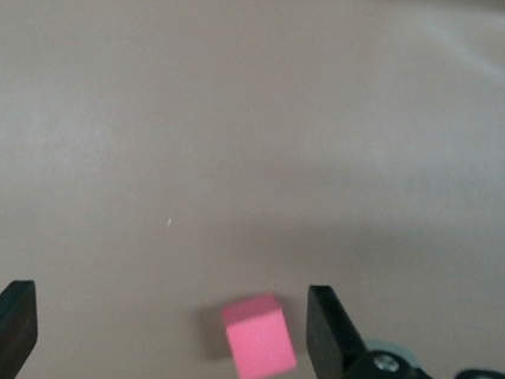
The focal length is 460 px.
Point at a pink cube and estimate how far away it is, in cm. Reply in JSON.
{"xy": [254, 322], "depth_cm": 46.5}
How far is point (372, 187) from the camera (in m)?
0.534
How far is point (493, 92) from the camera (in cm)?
53.9
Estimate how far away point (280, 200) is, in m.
0.531
